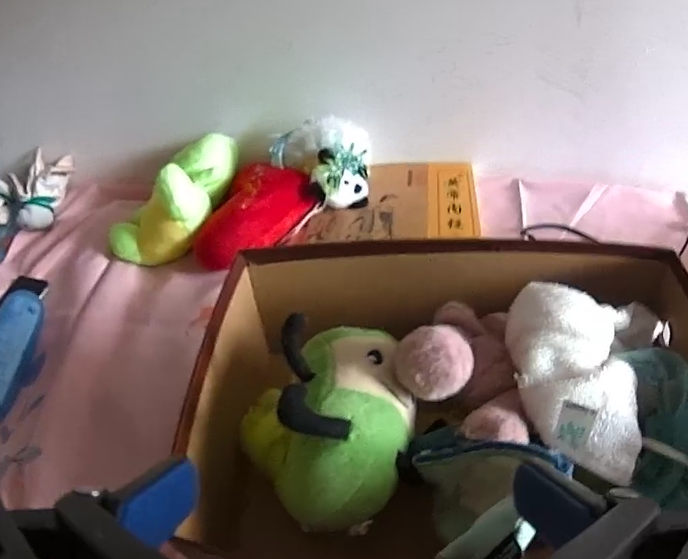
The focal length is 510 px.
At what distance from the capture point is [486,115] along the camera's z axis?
0.563 m

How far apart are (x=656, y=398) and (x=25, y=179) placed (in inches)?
31.75

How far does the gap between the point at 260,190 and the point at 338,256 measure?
215 mm

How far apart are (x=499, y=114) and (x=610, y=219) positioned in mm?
178

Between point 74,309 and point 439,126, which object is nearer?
point 74,309

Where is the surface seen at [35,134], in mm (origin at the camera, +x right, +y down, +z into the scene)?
(-456, -229, 633)

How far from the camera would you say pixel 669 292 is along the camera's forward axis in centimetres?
32.1

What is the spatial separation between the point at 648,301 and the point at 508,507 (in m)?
0.244

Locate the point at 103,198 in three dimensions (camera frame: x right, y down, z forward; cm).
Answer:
(-33.8, -12.2, 65.5)

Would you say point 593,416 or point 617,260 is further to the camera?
point 617,260

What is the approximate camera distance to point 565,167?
23.11 inches

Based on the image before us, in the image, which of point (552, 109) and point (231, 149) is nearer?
point (552, 109)

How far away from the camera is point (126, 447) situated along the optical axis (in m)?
0.367

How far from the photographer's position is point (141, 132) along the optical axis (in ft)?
2.055

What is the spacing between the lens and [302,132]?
21.65 inches

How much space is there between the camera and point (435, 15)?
49.5 cm

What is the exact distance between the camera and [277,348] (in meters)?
0.405

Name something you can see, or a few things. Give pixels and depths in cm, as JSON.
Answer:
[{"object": "brown cardboard box", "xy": [222, 323], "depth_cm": 31.1}, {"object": "lime plush", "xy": [174, 200], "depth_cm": 48.5}, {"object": "small panda toy", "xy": [344, 173], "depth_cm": 54.6}, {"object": "red plush", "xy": [256, 214], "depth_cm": 50.2}, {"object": "yellow book", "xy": [433, 207], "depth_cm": 54.2}, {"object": "green plush", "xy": [337, 425], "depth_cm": 22.9}]
